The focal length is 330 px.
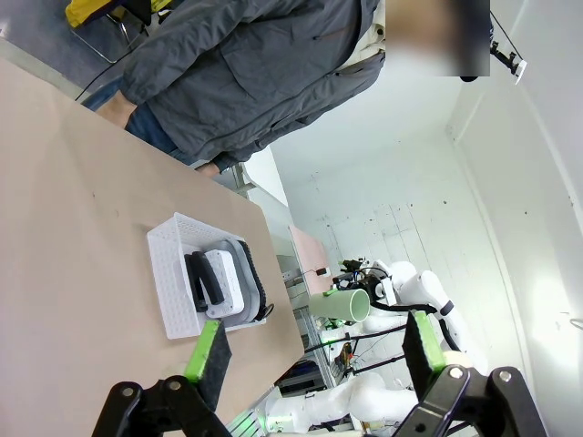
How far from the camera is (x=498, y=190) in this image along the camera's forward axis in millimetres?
2971

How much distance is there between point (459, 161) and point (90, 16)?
4013mm

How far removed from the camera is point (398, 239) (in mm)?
3789

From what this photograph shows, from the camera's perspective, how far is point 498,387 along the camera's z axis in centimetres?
7.6

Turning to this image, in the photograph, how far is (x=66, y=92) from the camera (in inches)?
55.30

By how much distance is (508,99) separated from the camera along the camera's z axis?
2265 mm

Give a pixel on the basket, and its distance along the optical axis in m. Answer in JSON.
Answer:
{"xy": [178, 273], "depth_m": 0.510}

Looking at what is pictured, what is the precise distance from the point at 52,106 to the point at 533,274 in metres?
3.596

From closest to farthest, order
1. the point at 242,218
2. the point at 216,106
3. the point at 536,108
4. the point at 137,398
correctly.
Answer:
the point at 137,398 < the point at 216,106 < the point at 242,218 < the point at 536,108

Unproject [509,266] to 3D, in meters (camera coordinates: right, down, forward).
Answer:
(2.411, 0.474, 3.082)

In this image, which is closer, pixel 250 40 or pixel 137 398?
pixel 137 398

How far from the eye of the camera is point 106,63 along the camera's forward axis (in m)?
1.824

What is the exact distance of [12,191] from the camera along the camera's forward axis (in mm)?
297

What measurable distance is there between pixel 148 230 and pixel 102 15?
80.01 inches

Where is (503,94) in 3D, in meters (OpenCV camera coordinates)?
(1.853, -1.131, 2.319)

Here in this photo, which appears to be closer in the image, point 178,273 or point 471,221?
point 178,273

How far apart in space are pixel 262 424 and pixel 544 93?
104.03 inches

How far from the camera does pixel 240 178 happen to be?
1.489 metres
